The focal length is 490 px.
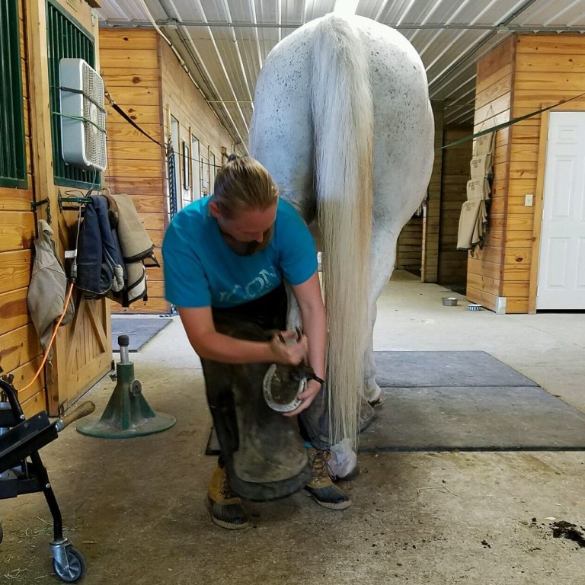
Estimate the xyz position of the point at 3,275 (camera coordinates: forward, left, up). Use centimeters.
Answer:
(175, 103, 6)

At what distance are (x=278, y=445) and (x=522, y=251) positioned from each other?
428 centimetres

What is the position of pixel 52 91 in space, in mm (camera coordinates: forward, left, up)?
(2100, 1030, 863)

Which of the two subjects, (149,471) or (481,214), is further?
(481,214)

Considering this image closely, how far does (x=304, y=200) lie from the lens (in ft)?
4.94

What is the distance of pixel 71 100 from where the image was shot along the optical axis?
2160mm

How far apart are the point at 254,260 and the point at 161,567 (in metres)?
0.77

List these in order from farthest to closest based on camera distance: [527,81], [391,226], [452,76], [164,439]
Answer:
[452,76], [527,81], [164,439], [391,226]

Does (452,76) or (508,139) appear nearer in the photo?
(508,139)

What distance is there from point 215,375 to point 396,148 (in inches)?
34.6

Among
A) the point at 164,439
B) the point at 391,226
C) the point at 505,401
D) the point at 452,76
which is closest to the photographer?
the point at 391,226

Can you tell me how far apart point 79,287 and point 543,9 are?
4.31m

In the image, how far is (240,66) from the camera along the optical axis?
568 centimetres

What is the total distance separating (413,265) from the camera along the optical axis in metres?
10.0

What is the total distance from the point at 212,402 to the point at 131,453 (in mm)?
637

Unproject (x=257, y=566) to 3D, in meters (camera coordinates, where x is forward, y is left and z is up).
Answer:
(1.16, 0.08, -0.65)

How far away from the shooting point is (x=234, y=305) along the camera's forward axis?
1382 millimetres

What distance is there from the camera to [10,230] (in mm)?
1784

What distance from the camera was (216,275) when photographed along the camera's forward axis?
1260 mm

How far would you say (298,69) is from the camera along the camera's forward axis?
143 centimetres

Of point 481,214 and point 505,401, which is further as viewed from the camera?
point 481,214

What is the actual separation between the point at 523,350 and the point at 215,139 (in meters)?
7.54

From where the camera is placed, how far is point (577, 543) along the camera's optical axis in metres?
1.24
